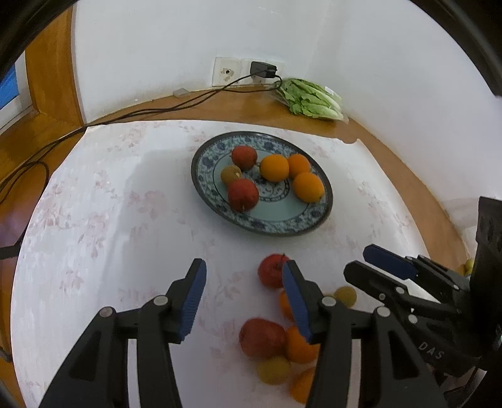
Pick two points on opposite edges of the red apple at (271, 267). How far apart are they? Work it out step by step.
Physical size ≈ 3.0 cm
Edge pixels: (267, 288), (275, 253)
Apparent size = sqrt((275 - 267)^2 + (288 - 253)^2) = 36 px
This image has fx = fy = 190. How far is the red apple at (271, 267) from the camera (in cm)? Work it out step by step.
Depth = focal length * physical size / apparent size = 190 * 3.0 / 36 = 15.8 cm
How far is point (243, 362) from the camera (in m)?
0.119
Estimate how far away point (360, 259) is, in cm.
19.9
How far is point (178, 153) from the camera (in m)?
0.244
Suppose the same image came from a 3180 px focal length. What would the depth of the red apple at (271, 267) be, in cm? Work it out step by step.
Depth = focal length * physical size / apparent size = 3180 * 3.0 / 36 = 265.0 cm
